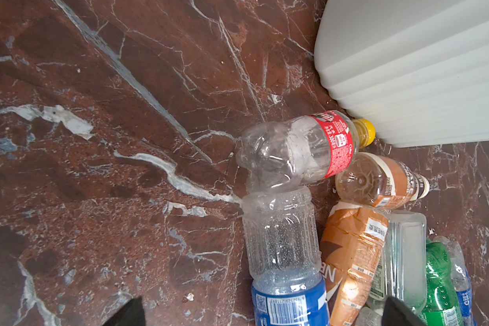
Find the blue-labelled bottle near [292, 315] in the image. Is the green bottle near [441, 314] to the right or left of it?

right

Judging by depth from the camera, is the green bottle near [441, 314] closer or farther than the blue-labelled bottle near [292, 315]?

farther

